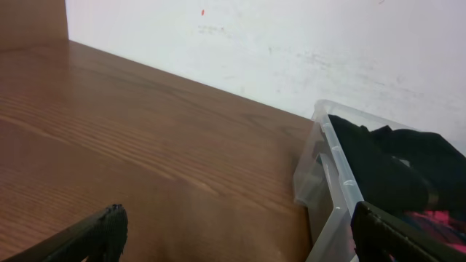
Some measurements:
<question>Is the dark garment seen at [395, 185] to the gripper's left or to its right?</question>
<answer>Right.</answer>
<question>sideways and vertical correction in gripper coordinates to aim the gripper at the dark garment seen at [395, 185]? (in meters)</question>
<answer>0.153 meters to the right / 0.071 meters down.</answer>
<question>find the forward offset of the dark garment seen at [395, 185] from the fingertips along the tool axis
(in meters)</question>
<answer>0.106 meters.</answer>
